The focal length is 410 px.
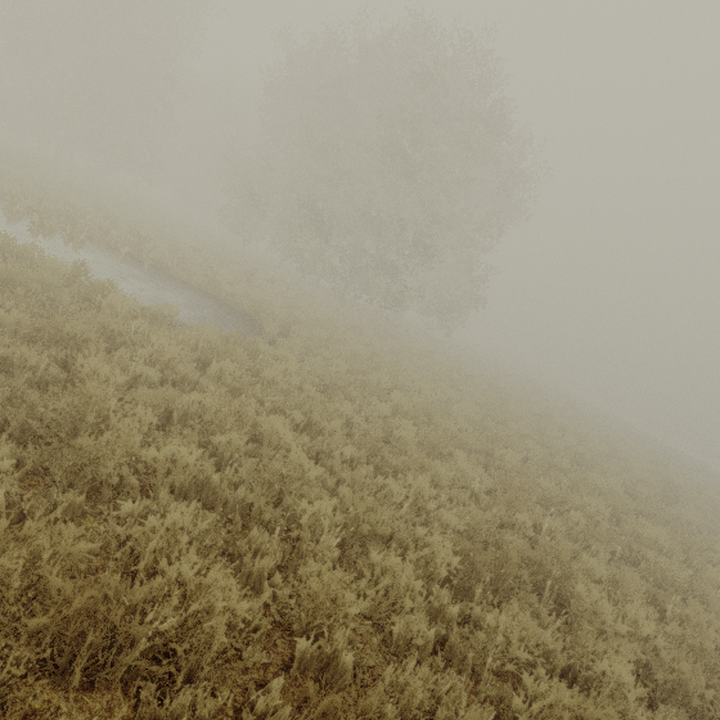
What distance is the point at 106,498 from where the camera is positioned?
3.97 m

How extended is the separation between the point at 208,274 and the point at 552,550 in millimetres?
14190

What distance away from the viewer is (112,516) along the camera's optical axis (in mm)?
3975

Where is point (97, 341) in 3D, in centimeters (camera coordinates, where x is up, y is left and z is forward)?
(31, 417, 665)

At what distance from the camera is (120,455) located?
4.20 meters

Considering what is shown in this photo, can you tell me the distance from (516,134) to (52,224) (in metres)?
27.4

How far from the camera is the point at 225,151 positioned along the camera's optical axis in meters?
33.3

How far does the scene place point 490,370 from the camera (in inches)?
1114

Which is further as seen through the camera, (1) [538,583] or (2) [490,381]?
(2) [490,381]

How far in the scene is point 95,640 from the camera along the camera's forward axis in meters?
2.61

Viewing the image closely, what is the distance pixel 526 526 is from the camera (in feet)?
22.9

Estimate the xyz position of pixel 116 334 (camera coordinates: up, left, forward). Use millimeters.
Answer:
(421, 3950, 6783)

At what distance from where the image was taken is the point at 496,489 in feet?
27.1

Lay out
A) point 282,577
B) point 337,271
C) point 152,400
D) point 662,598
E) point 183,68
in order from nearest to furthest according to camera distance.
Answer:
point 282,577, point 152,400, point 662,598, point 337,271, point 183,68

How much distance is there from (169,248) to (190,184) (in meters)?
28.1

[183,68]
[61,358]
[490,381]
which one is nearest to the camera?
[61,358]

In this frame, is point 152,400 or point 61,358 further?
point 61,358

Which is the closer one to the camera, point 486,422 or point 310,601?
point 310,601

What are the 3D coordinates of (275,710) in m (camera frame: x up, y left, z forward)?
(-2.33, 0.56, 2.85)
